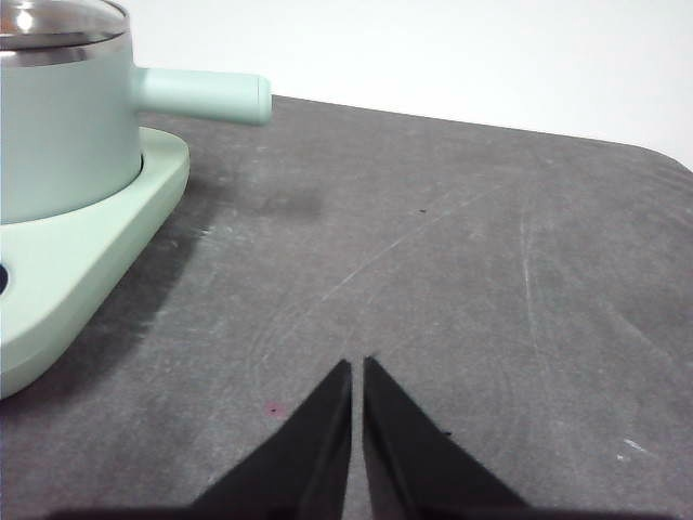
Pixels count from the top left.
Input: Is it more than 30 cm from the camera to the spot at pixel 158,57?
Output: yes
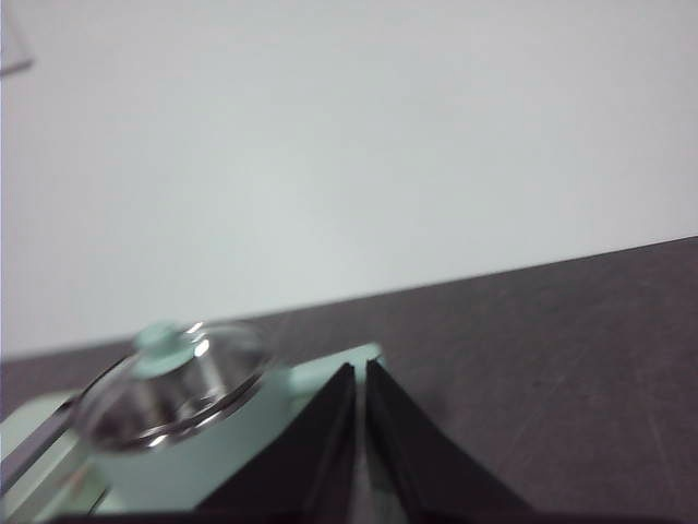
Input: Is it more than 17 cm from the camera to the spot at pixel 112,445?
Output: yes
